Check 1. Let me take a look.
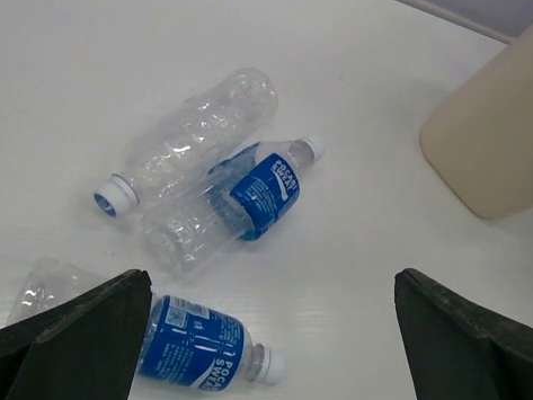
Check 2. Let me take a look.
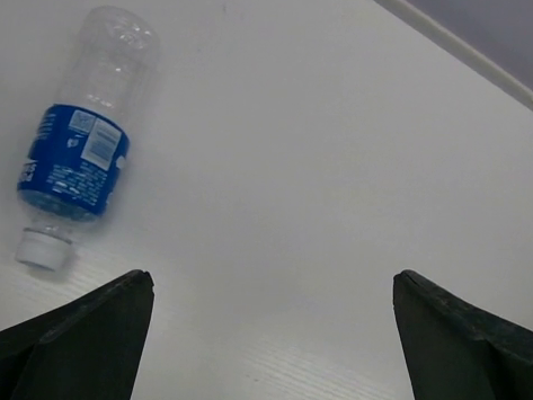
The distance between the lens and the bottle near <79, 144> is 12 inches.
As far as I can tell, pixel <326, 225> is 17 inches from the camera.
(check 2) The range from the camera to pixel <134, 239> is 14 inches.
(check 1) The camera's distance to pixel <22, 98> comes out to 16 inches.
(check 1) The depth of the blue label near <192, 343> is 13 inches.
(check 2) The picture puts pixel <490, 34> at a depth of 22 inches.
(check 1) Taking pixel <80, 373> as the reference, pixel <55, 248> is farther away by 10 inches.
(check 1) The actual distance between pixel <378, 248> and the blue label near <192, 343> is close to 11 inches.
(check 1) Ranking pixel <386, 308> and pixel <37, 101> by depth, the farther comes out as pixel <386, 308>.
